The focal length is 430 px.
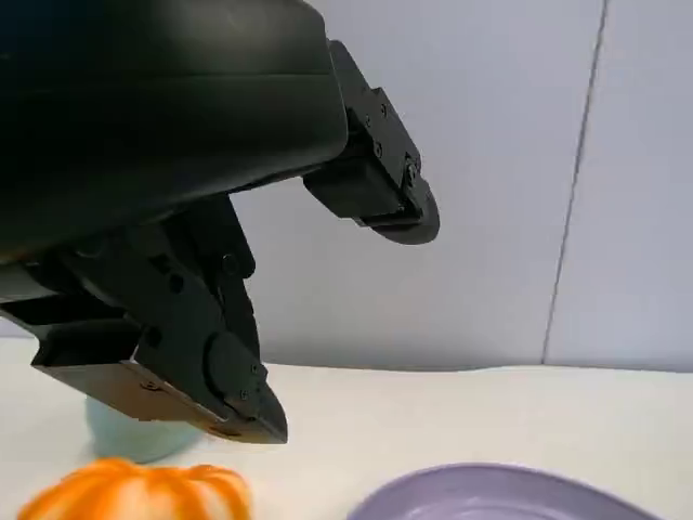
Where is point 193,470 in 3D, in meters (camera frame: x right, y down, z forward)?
(-0.088, 0.116, 0.233)

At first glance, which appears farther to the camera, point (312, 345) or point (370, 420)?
point (312, 345)

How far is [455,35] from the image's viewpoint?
437mm

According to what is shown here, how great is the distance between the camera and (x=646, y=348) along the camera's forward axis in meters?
0.523

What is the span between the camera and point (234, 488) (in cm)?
23.1

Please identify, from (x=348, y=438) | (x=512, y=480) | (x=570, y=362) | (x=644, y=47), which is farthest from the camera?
(x=570, y=362)

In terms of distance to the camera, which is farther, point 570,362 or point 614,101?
point 570,362

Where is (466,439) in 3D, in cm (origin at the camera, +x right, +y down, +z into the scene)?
(9.3, 14.6, 34.7)

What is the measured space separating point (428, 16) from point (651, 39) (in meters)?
0.237

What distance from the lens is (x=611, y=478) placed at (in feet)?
1.001

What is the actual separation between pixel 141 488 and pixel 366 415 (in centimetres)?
21.2

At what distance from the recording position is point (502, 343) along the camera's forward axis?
1.696 ft

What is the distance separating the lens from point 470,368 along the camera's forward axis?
522 millimetres

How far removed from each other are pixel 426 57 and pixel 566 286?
0.306m

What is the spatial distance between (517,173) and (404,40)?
187 millimetres

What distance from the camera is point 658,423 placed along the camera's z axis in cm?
39.0

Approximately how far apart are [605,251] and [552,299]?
0.266 feet

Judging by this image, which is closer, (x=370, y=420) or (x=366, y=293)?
(x=370, y=420)

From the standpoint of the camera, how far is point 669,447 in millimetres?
350

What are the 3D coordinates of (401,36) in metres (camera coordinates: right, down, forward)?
(0.050, -0.233, 0.437)

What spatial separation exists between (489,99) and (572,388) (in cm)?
32.4

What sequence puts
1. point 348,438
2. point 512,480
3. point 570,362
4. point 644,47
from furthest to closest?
point 570,362 > point 644,47 > point 348,438 > point 512,480

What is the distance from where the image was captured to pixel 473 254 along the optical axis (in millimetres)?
491
